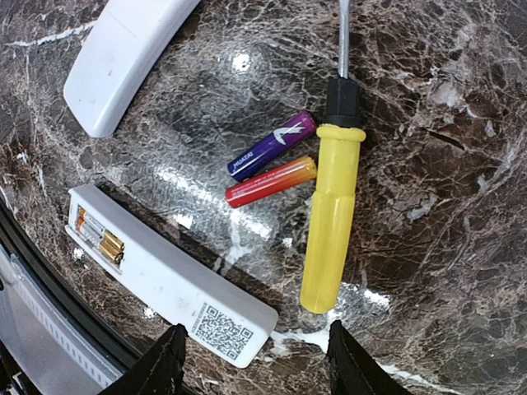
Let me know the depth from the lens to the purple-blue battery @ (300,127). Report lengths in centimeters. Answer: About 10.8 cm.
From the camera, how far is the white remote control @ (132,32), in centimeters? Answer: That's 11.8 cm.
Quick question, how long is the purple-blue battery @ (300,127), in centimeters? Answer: Maybe 4.2 cm.
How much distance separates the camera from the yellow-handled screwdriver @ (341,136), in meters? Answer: Its depth is about 0.097 m.
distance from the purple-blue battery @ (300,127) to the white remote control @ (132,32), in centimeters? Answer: Close to 10.0 cm.
